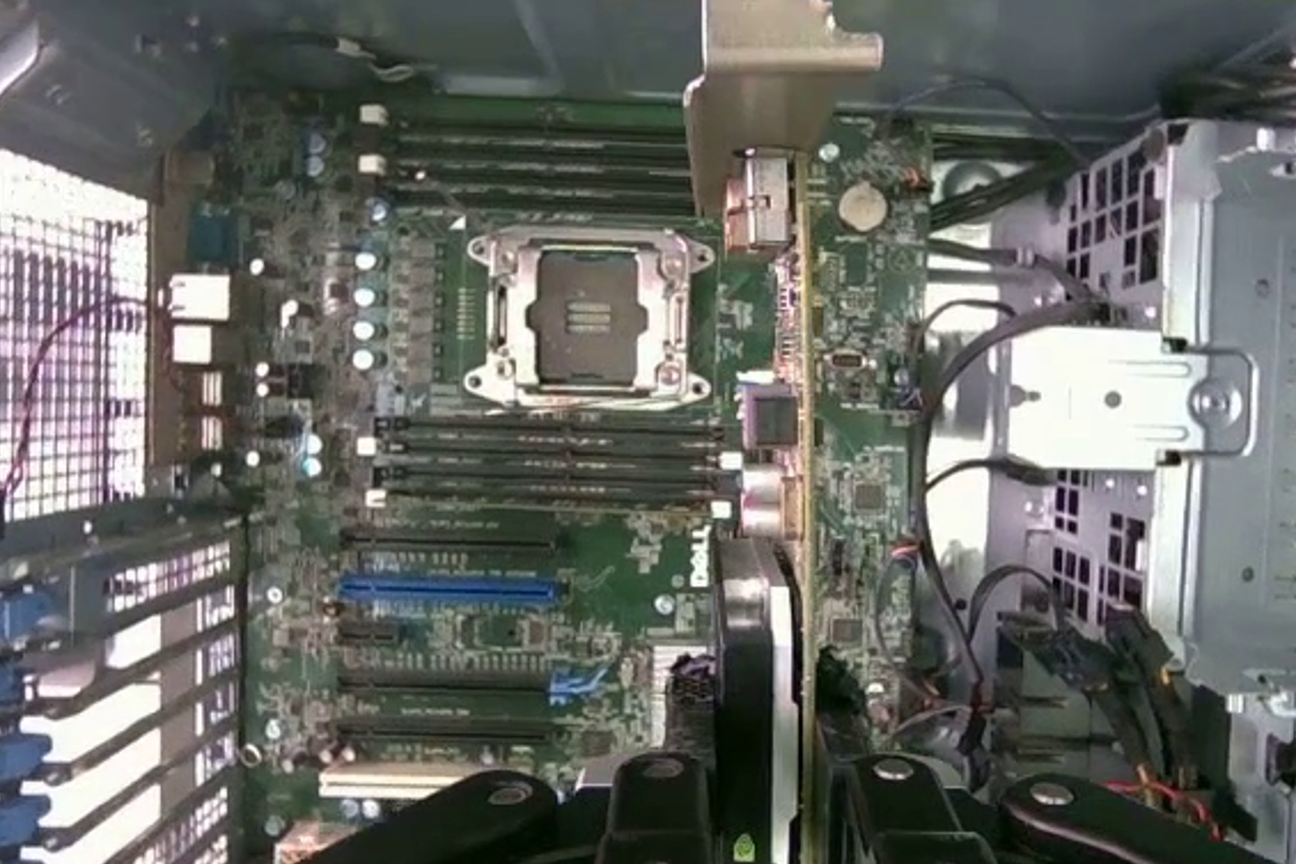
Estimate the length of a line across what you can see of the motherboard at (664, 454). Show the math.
Physical size ≈ 28.4 cm
Edge pixels: (231, 467), (905, 447)
Size in pixels = √((905 - 231)² + (467 - 447)²) = 674 px
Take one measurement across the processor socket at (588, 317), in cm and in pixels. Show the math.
Physical size ≈ 8.3 cm
Edge pixels: (488, 316), (688, 319)
Size in pixels = √((688 - 488)² + (319 - 316)²) = 200 px
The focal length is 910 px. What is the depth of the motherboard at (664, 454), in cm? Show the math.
Depth = focal length × physical size / size in pixels = 910 × 28.4 / 674 = 38.3 cm
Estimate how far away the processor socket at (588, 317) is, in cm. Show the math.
Depth = focal length × physical size / size in pixels = 910 × 8.3 / 200 = 37.8 cm
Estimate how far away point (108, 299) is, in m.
0.32
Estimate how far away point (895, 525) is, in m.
0.39
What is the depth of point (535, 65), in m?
0.35
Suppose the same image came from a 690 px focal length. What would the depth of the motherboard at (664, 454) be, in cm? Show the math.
Depth = focal length × physical size / size in pixels = 690 × 28.4 / 674 = 29.1 cm
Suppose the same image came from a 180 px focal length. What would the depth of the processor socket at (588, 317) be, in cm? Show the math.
Depth = focal length × physical size / size in pixels = 180 × 8.3 / 200 = 7.5 cm
